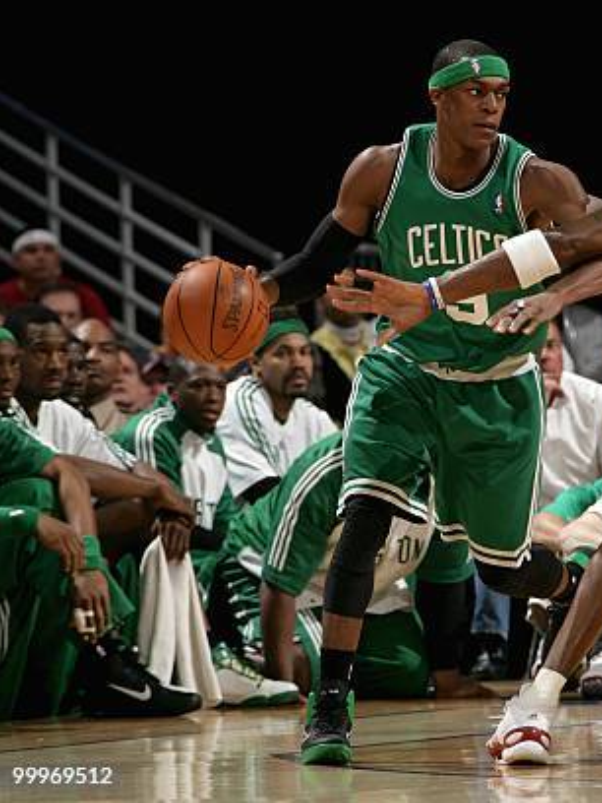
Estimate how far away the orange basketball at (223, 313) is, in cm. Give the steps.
Opposite edges: (216, 257), (216, 368)
Real size: about 29.8 cm
Apparent size = 368 - 257 = 111 px
Focal length: about 3940 px
Depth = focal length * real size / apparent size = 3940 * 29.8 / 111 = 1057.8 cm
